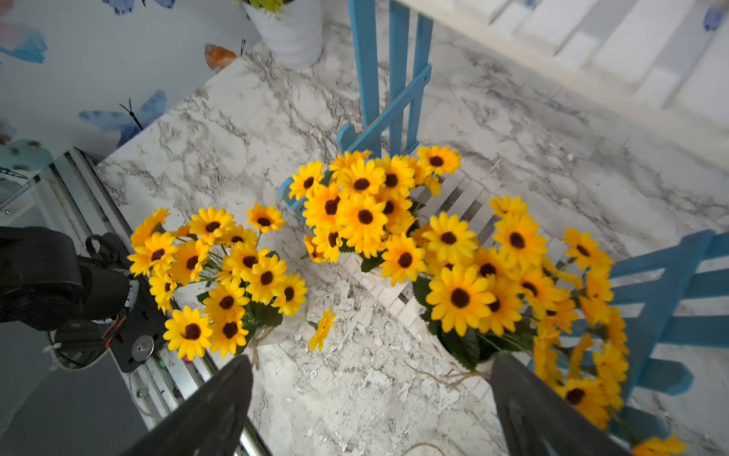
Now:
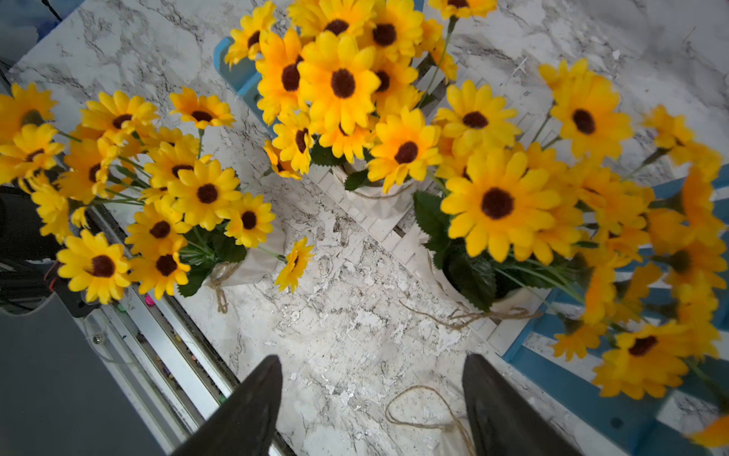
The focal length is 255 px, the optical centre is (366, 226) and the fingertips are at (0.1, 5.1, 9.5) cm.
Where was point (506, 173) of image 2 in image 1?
[464, 279]
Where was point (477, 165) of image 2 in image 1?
[447, 274]
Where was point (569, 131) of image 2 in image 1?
[504, 249]
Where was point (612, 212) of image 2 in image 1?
[544, 299]
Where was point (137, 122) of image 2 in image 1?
[223, 228]
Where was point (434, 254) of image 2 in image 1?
[428, 324]
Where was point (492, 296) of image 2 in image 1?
[477, 358]
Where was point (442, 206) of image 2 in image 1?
[427, 299]
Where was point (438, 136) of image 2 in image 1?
[424, 253]
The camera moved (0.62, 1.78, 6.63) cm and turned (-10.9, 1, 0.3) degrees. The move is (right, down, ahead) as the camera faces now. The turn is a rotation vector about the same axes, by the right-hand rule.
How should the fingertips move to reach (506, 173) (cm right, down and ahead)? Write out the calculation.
Same point in image 1: (464, 279)
Lens distortion: small, but non-square pixels can throw off triangulation
Estimated depth ≈ 9.3 cm
Right of the camera = (x - centre x) * depth / focal length = (506 - 366) * 9.3 / 255 = 5.1 cm
Down from the camera = (y - centre y) * depth / focal length = (173 - 226) * 9.3 / 255 = -1.9 cm
Offset = (right, down, depth) - fingertips = (5.1, -1.9, 9.3) - (0.1, 5.1, 9.5) = (5.0, -7.0, -0.2) cm
Between the fingers? no
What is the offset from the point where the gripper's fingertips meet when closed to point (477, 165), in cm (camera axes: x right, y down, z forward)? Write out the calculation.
Same point in image 1: (447, 274)
Lens distortion: small, but non-square pixels can throw off triangulation
Estimated depth ≈ 9.4 cm
Right of the camera = (x - centre x) * depth / focal length = (477 - 366) * 9.4 / 255 = 4.1 cm
Down from the camera = (y - centre y) * depth / focal length = (165 - 226) * 9.4 / 255 = -2.2 cm
Offset = (right, down, depth) - fingertips = (4.1, -2.2, 9.4) - (0.1, 5.1, 9.5) = (4.0, -7.3, -0.1) cm
Between the fingers? no
